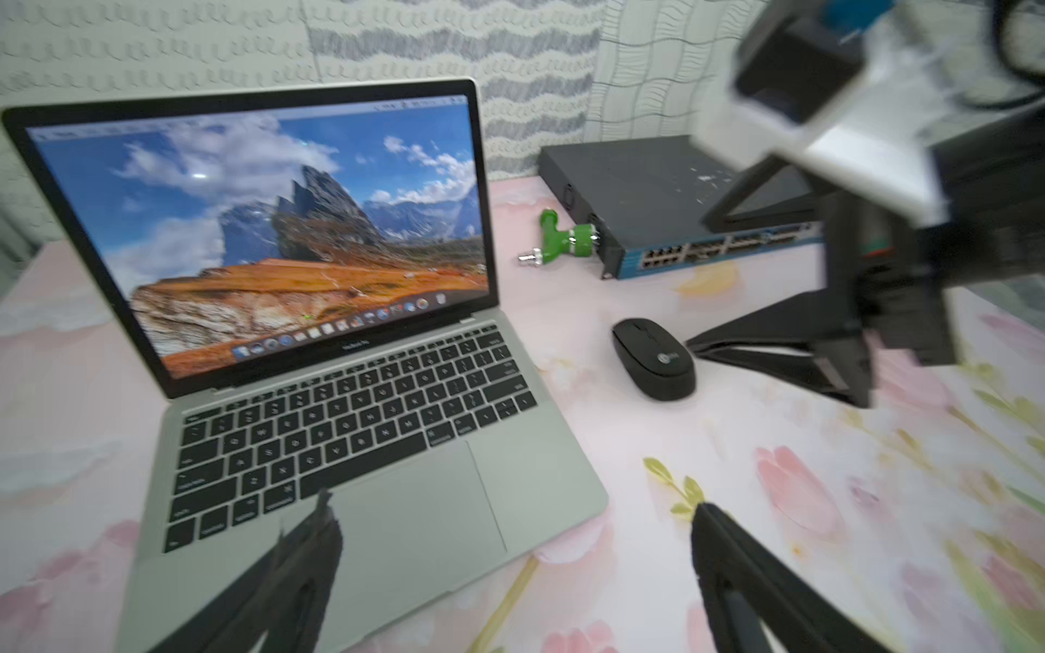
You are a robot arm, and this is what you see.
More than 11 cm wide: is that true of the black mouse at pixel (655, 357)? No.
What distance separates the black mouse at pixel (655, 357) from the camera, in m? 0.345 m.
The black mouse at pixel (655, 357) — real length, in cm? 9.1 cm.
